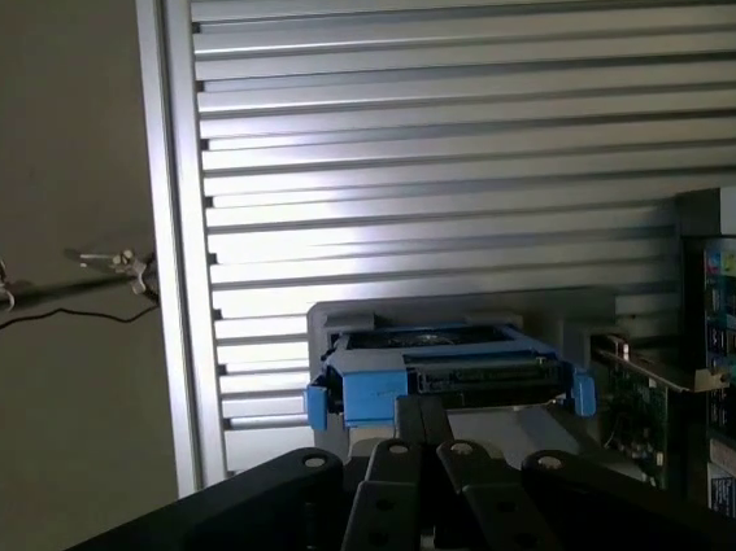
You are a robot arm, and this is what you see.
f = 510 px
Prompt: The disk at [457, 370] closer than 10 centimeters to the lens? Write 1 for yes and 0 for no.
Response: 0

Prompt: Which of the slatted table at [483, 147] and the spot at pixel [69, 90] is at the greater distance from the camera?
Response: the spot at pixel [69, 90]

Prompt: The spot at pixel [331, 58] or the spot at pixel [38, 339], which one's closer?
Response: the spot at pixel [331, 58]

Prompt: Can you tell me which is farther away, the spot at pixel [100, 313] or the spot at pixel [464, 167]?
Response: the spot at pixel [100, 313]

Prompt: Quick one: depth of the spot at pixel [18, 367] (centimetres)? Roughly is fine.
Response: 125 centimeters

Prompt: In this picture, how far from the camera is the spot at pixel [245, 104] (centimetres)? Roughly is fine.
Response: 36 centimeters

